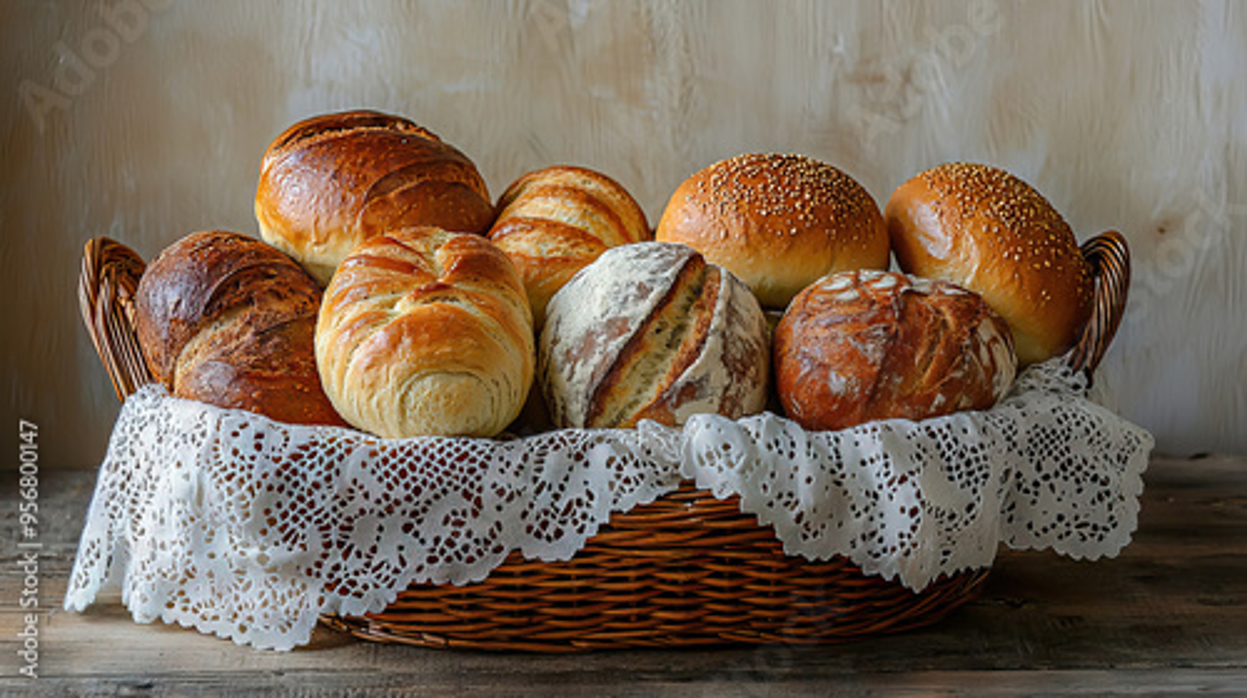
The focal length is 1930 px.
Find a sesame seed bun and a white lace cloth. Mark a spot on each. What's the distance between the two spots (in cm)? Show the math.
Sesame seed bun: at (776, 223), depth: about 93.8 cm
White lace cloth: at (552, 494), depth: about 81.1 cm
Gap in the image plane: about 16.1 cm
Depth gap = 93.8 - 81.1 = 12.7 cm
Total distance = sqrt(gap in the image plane^2 + depth gap^2) = sqrt(16.1^2 + 12.7^2) = 20.5 cm
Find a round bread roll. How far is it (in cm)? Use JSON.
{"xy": [889, 350], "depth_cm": 84.0}
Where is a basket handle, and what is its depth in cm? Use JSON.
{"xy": [113, 312], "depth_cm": 91.4}
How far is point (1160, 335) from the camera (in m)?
1.21
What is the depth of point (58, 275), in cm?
118.1
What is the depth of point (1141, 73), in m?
1.19
